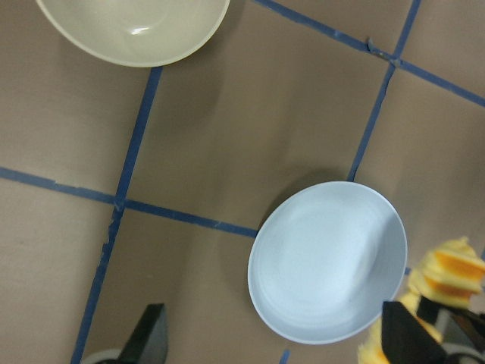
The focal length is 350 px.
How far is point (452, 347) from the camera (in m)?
0.211
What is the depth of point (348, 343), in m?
0.464
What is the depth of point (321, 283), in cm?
43.5
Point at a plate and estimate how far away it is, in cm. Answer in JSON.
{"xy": [326, 265], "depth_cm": 43.1}
